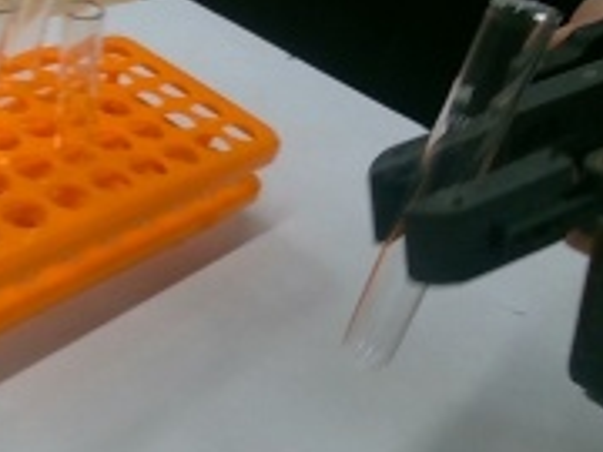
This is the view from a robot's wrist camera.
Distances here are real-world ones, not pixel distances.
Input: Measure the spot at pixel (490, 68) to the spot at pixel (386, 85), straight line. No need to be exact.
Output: 108 cm.
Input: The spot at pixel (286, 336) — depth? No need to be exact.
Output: 33 cm.
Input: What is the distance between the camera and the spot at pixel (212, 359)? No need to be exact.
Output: 30 cm.
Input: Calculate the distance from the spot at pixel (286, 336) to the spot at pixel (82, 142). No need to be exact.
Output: 12 cm.
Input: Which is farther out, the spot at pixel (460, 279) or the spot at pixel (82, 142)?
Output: The spot at pixel (82, 142).
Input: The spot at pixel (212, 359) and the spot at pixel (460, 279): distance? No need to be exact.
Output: 14 cm.
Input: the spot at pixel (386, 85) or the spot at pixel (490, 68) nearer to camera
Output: The spot at pixel (490, 68).
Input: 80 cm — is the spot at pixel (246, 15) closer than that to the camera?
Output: No.
